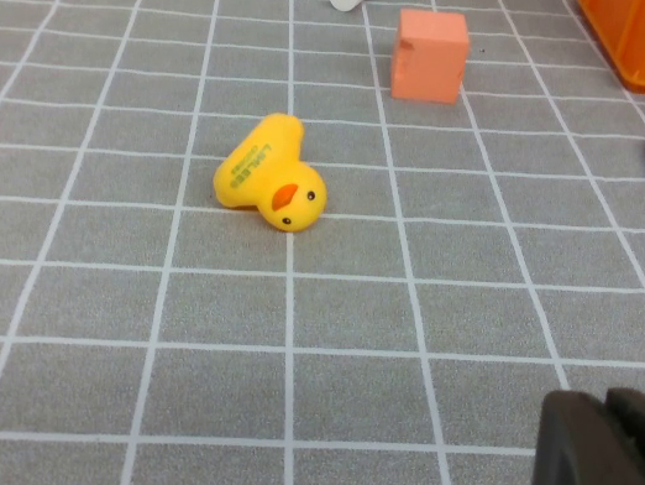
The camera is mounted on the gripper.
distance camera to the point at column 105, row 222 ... 318 mm
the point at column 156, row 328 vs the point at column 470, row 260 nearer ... the point at column 156, row 328
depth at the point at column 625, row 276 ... 318 mm
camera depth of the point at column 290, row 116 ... 327 mm
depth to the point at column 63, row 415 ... 243 mm
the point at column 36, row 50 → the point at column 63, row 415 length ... 258 mm
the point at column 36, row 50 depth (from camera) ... 426 mm
